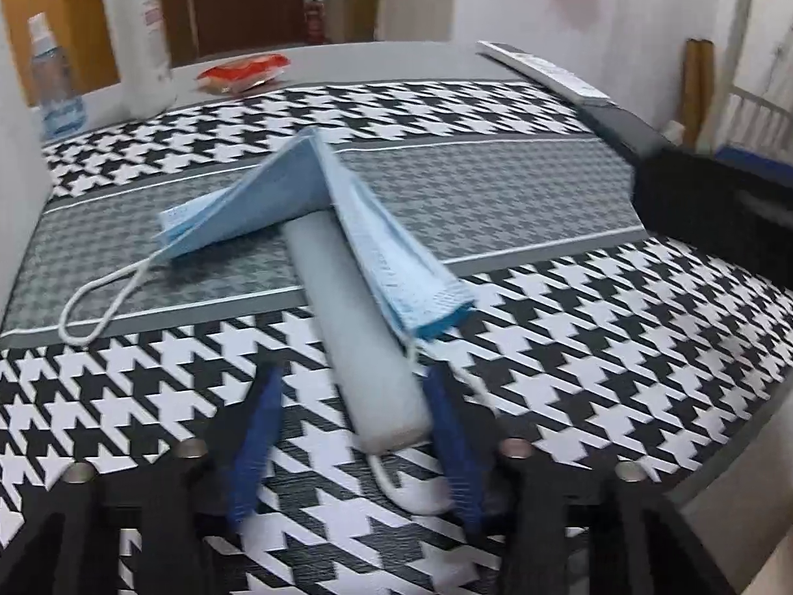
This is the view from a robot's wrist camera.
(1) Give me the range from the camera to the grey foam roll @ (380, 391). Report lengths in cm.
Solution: 11.7
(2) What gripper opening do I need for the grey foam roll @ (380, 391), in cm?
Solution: 2.2
